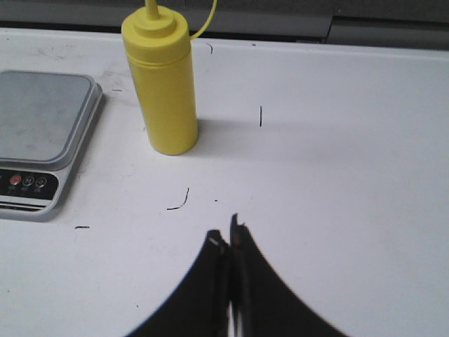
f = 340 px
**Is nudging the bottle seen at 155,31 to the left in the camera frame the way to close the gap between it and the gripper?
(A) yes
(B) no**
(B) no

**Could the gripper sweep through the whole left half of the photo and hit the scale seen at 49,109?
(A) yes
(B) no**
(A) yes

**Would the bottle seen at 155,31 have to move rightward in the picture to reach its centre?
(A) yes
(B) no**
(A) yes

